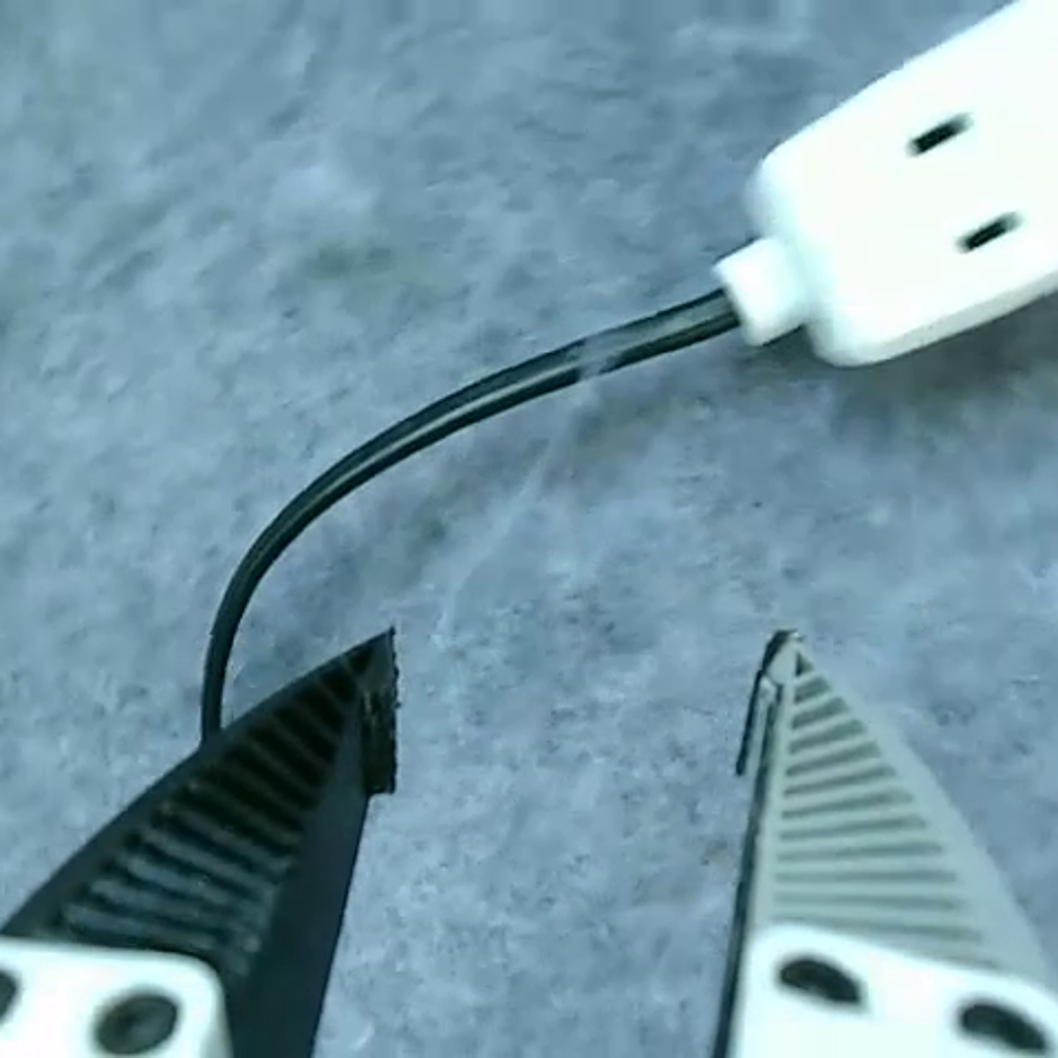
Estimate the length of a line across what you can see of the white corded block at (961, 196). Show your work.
True span ≈ 2.9 cm
Opposite edges: (902, 70), (1015, 309)
Span in pixels = √((1015 − 902)² + (309 − 70)²) = 264 px
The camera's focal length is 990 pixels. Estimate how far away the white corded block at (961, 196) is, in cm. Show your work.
Distance = focal length × true span / span in pixels = 990 × 2.9 / 264 = 10.9 cm
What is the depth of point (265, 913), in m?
0.086
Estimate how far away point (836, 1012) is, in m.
0.071
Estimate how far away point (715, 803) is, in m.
0.156
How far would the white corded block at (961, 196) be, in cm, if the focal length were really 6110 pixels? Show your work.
Distance = focal length × true span / span in pixels = 6110 × 2.9 / 264 = 67.1 cm
